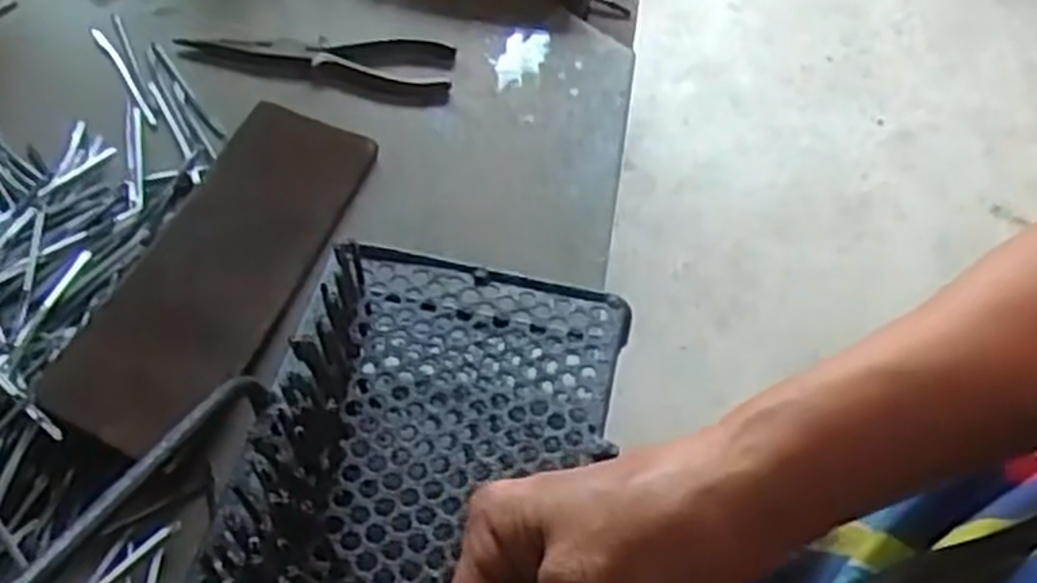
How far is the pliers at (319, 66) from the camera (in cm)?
66.2
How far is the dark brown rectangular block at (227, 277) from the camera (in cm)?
54.3
